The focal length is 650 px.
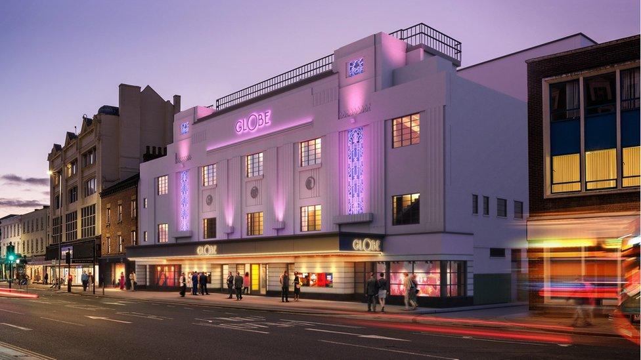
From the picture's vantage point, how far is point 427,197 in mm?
33906

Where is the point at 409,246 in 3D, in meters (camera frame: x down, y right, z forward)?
(3.52, 4.72, 34.41)

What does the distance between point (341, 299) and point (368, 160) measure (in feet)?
27.0

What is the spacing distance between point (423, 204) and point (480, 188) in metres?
4.00

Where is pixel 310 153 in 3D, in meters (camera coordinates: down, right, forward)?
(-1.70, -0.64, 40.94)

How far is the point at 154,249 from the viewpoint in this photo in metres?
52.1

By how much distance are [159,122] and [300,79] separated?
3568 centimetres

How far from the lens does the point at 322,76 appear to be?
40250 millimetres

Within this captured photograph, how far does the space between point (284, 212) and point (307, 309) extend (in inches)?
484

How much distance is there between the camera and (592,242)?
2628cm

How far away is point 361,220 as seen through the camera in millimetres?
36688

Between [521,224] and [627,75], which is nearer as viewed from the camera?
[627,75]

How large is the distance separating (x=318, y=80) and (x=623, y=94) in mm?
19137

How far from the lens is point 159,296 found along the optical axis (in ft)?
151

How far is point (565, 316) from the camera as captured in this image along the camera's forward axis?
2617 centimetres

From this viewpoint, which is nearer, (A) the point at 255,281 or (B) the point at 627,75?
(B) the point at 627,75

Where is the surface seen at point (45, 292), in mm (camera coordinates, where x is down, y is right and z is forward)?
(9821, -23897, 56438)

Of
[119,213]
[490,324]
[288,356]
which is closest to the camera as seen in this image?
[288,356]

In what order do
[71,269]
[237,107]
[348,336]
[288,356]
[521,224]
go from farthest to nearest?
[71,269] > [237,107] > [521,224] > [348,336] > [288,356]

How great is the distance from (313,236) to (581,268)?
48.2ft

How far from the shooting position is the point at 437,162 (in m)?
33.4

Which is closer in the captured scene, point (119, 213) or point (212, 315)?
point (212, 315)

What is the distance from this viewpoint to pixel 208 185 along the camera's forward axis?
50031mm
